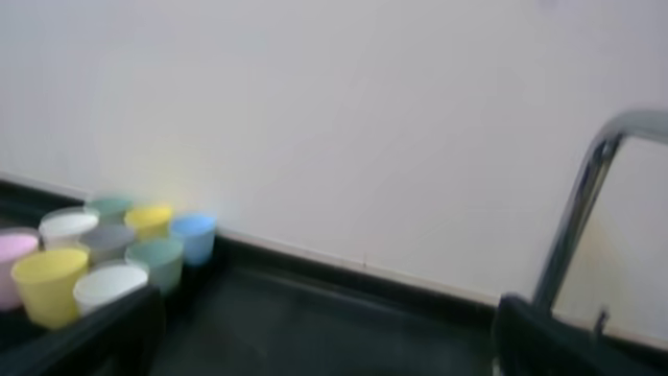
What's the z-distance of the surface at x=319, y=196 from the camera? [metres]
It's about 0.554m away.

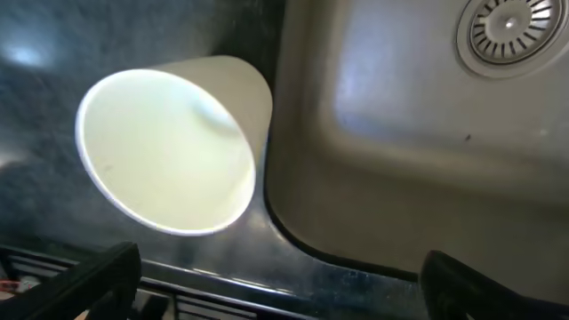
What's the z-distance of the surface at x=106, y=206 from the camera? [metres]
It's about 0.279m away.

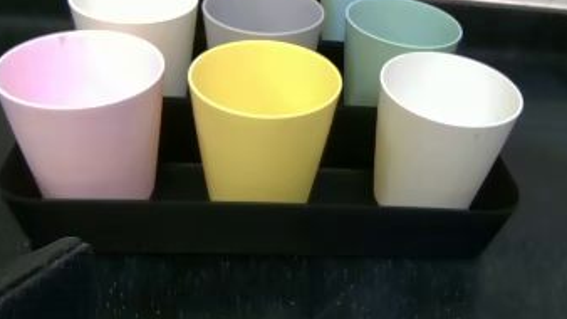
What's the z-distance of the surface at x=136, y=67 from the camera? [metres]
It's about 0.295m away.

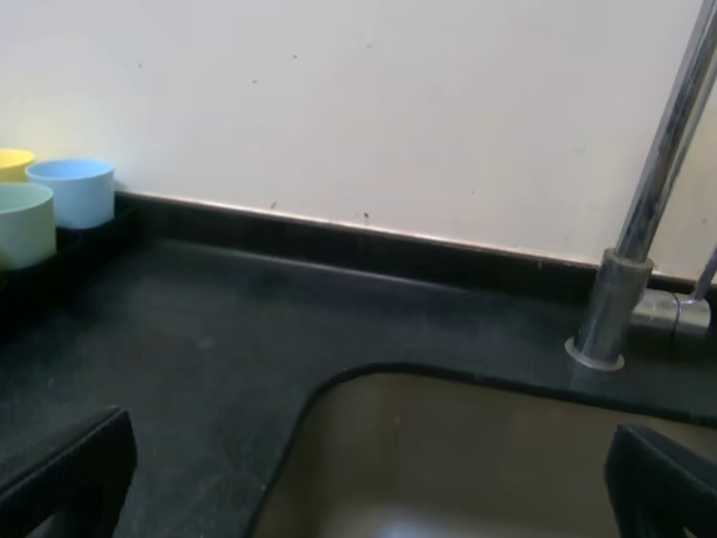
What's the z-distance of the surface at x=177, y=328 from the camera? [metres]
It's about 0.399m away.

